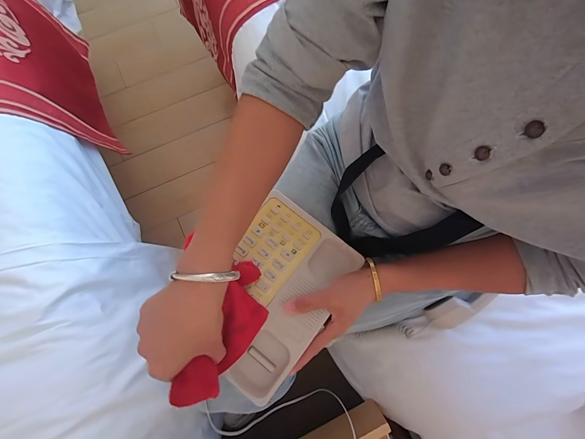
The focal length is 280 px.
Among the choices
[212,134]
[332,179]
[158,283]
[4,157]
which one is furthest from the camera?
[212,134]

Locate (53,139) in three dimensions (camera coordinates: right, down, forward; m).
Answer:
(-0.552, -0.185, 0.642)

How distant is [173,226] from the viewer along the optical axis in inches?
44.15

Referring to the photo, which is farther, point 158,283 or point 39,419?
point 158,283

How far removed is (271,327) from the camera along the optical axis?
1.106ft

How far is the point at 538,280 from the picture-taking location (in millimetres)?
311

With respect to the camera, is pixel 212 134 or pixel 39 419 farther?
pixel 212 134

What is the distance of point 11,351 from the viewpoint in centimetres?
45.2

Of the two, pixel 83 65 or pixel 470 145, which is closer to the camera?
pixel 470 145

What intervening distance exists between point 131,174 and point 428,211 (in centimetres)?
117.5

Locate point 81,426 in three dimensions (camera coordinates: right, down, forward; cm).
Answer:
(-33.9, 33.3, 45.2)

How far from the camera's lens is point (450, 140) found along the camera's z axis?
22.2 cm

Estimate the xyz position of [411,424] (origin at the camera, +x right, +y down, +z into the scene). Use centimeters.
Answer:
(21.3, 36.6, 49.9)

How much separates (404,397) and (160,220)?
3.266 feet

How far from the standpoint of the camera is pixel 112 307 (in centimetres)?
58.3

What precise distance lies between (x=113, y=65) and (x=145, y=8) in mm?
350

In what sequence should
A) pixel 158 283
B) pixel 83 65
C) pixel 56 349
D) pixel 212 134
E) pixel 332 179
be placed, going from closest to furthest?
pixel 332 179 < pixel 56 349 < pixel 158 283 < pixel 83 65 < pixel 212 134

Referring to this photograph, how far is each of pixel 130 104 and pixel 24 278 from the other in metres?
0.995

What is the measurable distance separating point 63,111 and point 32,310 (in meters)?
0.502

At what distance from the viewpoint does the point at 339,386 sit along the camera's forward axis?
2.049ft

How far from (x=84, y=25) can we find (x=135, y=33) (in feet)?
0.789

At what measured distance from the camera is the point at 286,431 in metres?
0.604

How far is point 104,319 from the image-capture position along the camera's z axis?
1.816 ft
